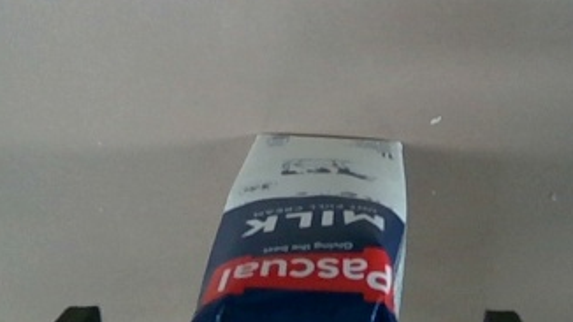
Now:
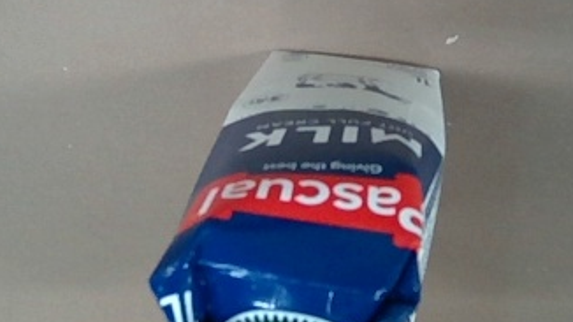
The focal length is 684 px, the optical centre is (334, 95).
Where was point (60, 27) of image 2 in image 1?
[95, 107]
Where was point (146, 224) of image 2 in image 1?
[165, 279]
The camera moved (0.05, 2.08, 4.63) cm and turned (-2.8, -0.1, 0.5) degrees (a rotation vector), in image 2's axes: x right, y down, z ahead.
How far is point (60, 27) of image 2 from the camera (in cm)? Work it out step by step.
Same point in image 1: (95, 107)
Lens distortion: small
With the camera's turn undone = (95, 107) rotated by (2.8, 0.1, -0.5) degrees = (96, 76)
Disparity in y = 76 - 27 = 49 px
Pixels from centre = 76 - 95 = -19 px
Depth = (focal length × move down - pixels from centre × move ahead) / disparity = (684 × 2.08 - (-19) × 4.63) / 49 = (1422.72 - (-87.97)) / 49 = 1510.69 / 49 = 30.8 cm
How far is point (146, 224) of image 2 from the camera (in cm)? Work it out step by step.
Same point in image 1: (165, 279)
Lens distortion: small
With the camera's turn undone = (165, 279) rotated by (2.8, 0.1, -0.5) degrees = (170, 245)
Disparity in x = 170 - 146 = 24 px
Pixels from centre = 170 - 334 = -164 px
Depth = (focal length × move right - pixels from centre × move ahead) / disparity = (684 × 0.05 - (-164) × 4.63) / 24 = (34.2 - (-759.32)) / 24 = 793.52 / 24 = 33.1 cm
